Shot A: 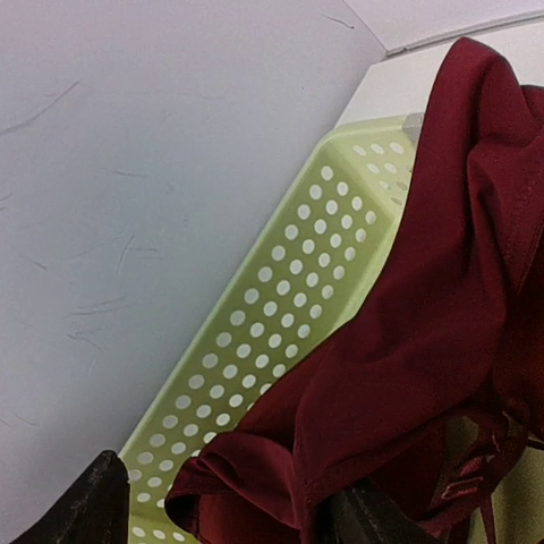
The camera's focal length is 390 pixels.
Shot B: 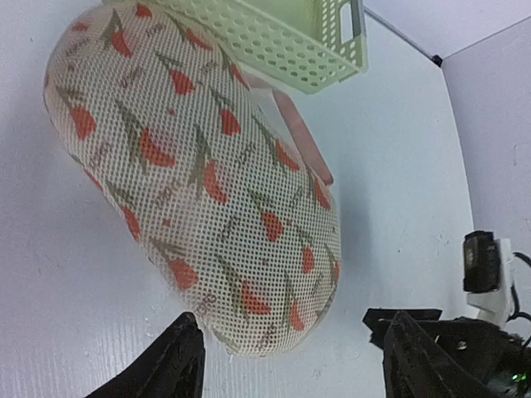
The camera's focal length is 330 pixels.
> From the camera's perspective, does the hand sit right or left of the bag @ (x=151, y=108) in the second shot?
Right
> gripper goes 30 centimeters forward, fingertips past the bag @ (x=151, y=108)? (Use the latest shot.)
Yes
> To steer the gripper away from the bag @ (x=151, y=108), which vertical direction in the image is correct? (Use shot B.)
Down
